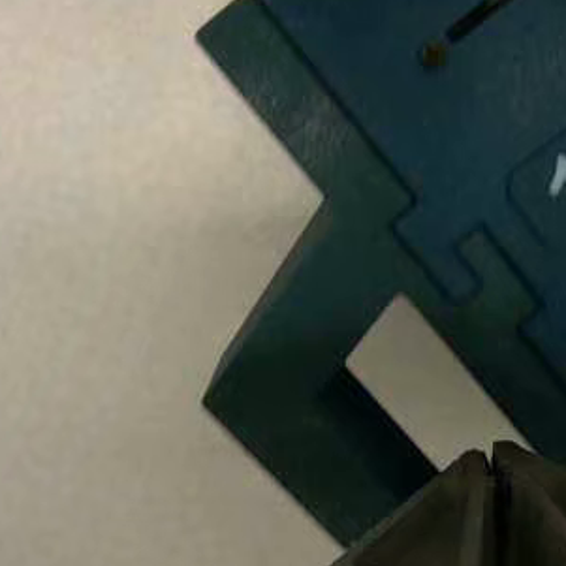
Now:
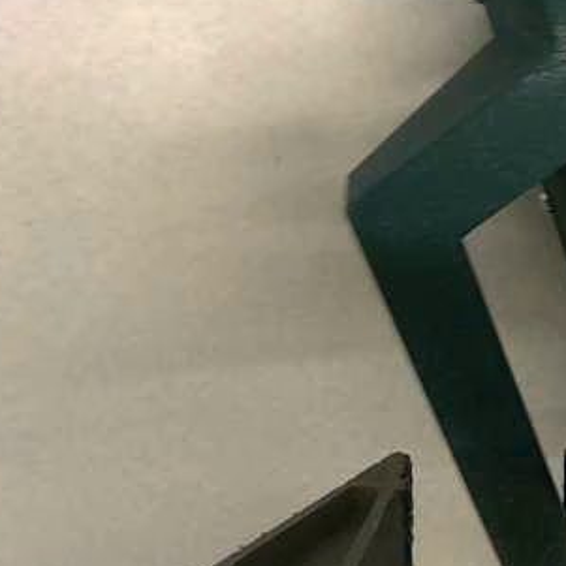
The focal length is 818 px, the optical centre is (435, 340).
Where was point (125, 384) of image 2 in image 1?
[41, 177]
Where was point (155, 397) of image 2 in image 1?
[76, 193]
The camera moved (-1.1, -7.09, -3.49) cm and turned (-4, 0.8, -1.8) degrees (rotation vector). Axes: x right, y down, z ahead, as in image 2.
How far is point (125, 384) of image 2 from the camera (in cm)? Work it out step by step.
Match in image 1: (41, 177)
Lens distortion: small
Corrected for the turn = (41, 177) rotated by (4, -0.8, 1.8) degrees = (26, 102)
Parallax in y = 102 - 384 = -282 px
Pixels from centre = 102 - 340 = -238 px
Depth = (focal length * move down - pixels from centre * move ahead) / parallax = (818 * (-7.09) - (-238) * (-3.49)) / (-282) = (-5799.62 - 830.62) / (-282) = -6630.24 / (-282) = 23.5 cm
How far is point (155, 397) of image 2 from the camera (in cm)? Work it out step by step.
Match in image 1: (76, 193)
Lens distortion: small
Corrected for the turn = (76, 193) rotated by (4, -0.8, 1.8) degrees = (62, 120)
Parallax in y = 120 - 397 = -277 px
Pixels from centre = 120 - 340 = -220 px
Depth = (focal length * move down - pixels from centre * move ahead) / parallax = (818 * (-7.09) - (-220) * (-3.49)) / (-277) = (-5799.62 - 767.8) / (-277) = -6567.42 / (-277) = 23.7 cm
